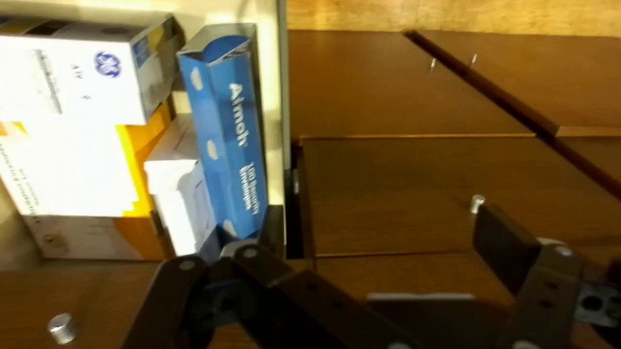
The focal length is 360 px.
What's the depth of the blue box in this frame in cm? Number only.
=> 28.9
